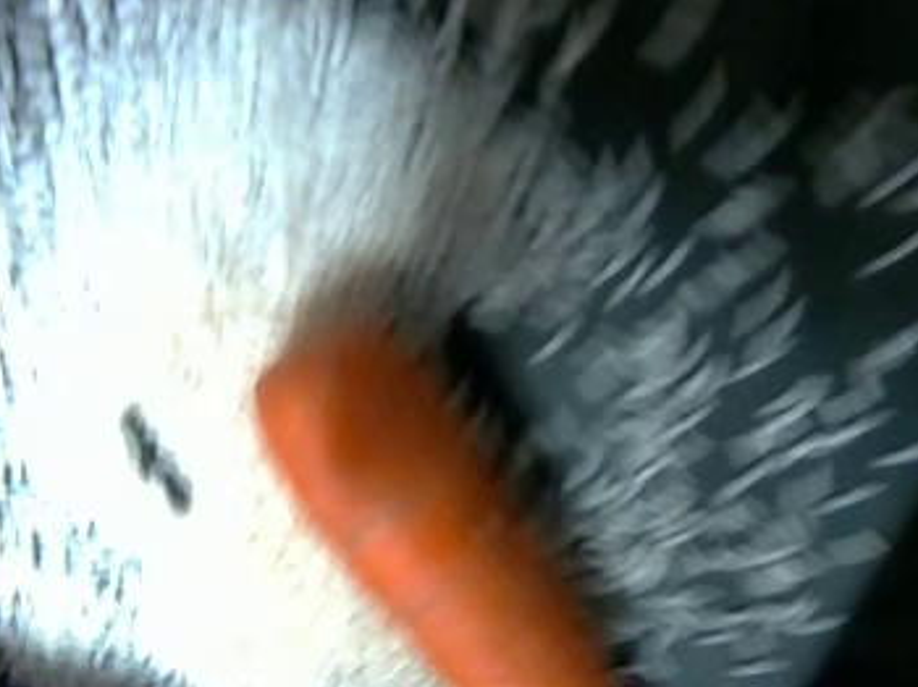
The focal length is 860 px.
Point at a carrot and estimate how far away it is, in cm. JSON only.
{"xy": [376, 454], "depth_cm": 13.5}
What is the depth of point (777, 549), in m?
0.157
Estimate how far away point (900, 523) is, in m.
0.152
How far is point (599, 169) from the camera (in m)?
0.135
